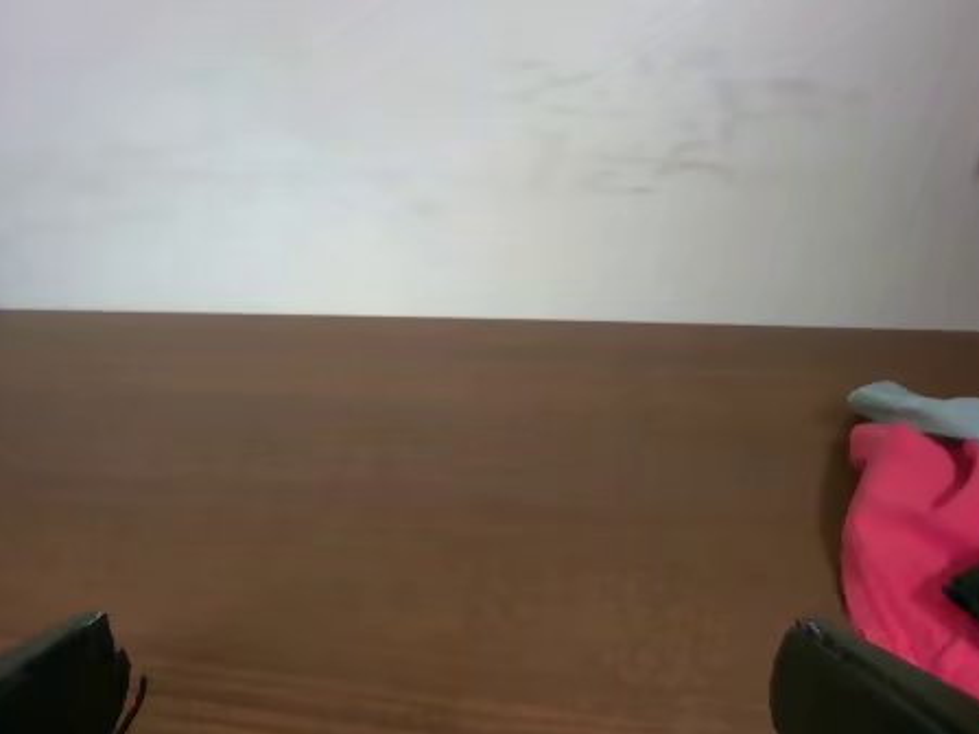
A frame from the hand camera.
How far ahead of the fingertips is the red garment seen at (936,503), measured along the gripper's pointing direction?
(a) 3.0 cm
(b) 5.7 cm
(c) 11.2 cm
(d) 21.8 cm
(d) 21.8 cm
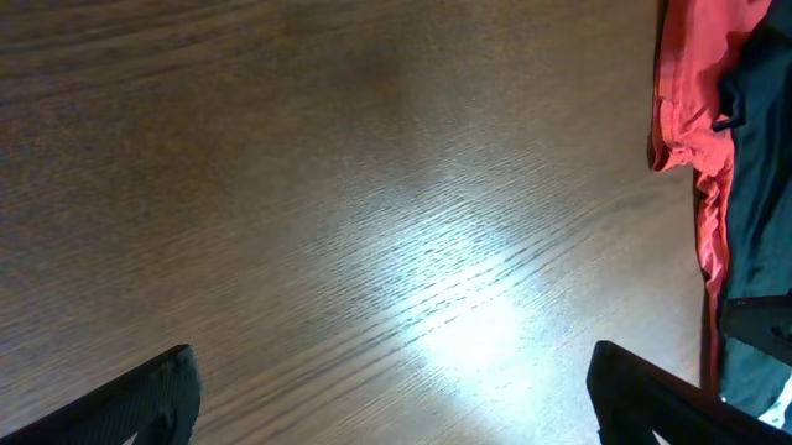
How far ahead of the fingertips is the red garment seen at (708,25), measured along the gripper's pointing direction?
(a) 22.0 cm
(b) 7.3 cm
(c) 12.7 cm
(a) 22.0 cm
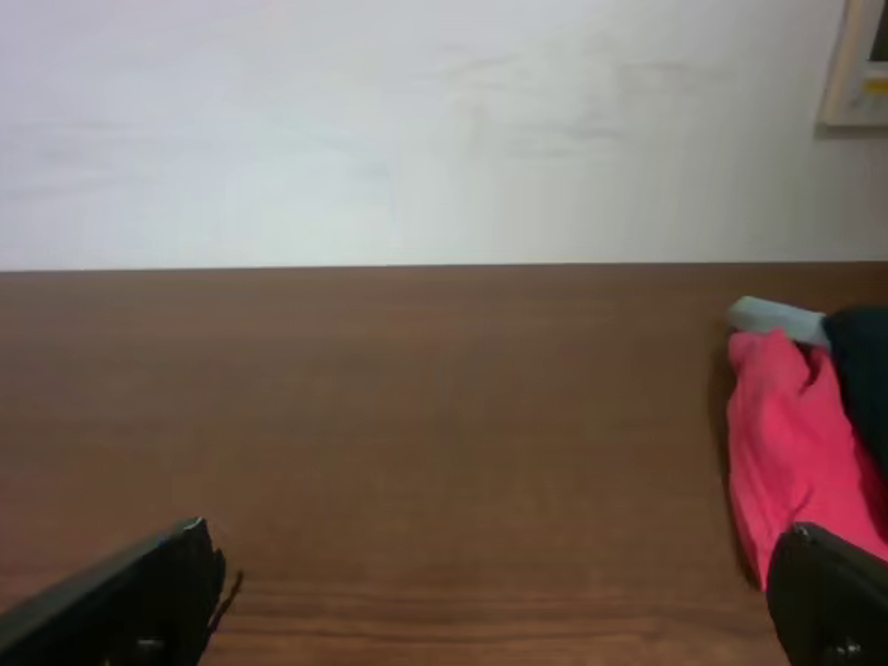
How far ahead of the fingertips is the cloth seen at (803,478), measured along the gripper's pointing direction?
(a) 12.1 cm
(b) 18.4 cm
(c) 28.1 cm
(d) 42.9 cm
(b) 18.4 cm
